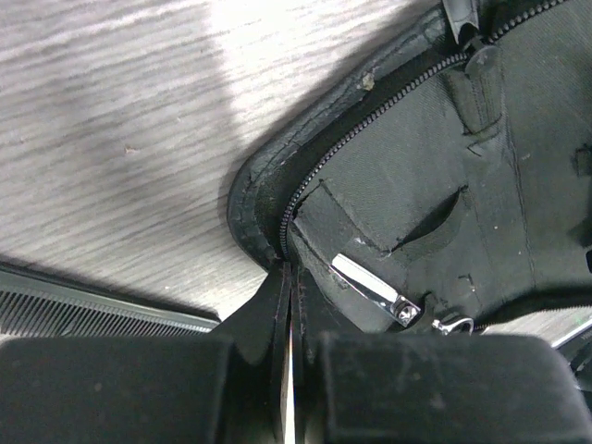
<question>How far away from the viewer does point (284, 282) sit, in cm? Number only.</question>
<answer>12.0</answer>
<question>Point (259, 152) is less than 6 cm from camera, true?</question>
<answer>no</answer>
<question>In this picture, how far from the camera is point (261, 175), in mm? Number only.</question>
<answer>126</answer>
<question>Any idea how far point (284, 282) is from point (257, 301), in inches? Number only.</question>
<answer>0.7</answer>
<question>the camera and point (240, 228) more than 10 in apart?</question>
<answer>no</answer>
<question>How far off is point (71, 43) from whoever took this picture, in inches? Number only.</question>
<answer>3.5</answer>
